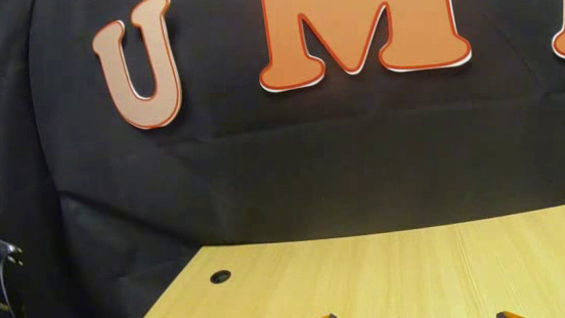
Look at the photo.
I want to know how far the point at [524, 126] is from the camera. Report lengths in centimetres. 48.0
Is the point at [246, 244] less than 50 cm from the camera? Nope
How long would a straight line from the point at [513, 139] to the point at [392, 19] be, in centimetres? 33.6
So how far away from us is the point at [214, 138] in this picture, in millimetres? 672
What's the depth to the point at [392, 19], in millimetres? 462
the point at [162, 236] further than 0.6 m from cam Yep
